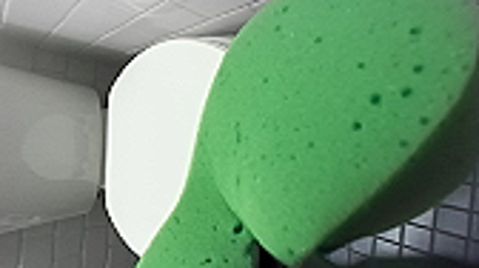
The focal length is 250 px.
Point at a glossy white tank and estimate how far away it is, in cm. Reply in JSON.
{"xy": [49, 115], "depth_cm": 55.2}
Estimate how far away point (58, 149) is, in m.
0.556
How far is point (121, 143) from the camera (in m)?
0.551
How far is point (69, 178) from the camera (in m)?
0.576
